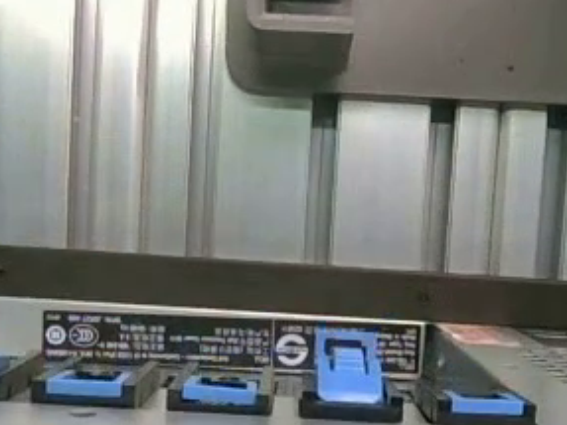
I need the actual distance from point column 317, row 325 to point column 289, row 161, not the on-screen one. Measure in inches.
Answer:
approximately 2.2 inches
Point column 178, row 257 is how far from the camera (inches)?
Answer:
approximately 9.9 inches
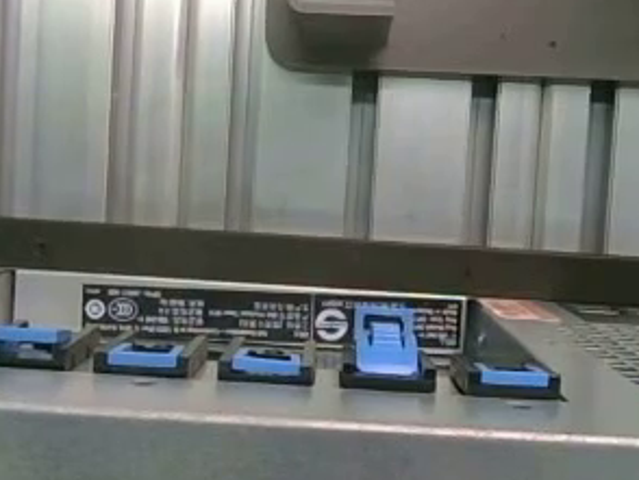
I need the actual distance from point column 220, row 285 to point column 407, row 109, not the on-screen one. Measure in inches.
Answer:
approximately 3.3 inches
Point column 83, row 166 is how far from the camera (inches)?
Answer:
approximately 11.2 inches
